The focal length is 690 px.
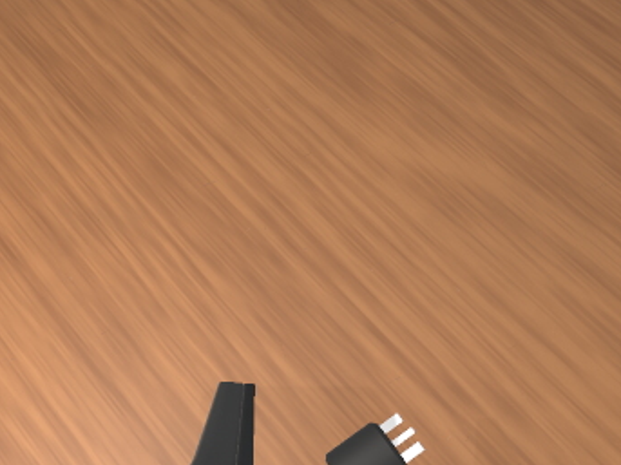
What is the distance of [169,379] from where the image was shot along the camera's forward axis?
48.2 cm

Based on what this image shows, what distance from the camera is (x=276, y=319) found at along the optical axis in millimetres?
493

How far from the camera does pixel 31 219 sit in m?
0.527

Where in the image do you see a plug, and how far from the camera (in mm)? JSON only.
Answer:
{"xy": [372, 460], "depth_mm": 425}

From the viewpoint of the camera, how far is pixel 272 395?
0.475m

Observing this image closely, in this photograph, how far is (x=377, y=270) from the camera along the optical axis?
0.501 meters

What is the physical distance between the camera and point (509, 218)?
20.02 inches

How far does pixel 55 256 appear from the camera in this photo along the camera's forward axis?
1.695 feet
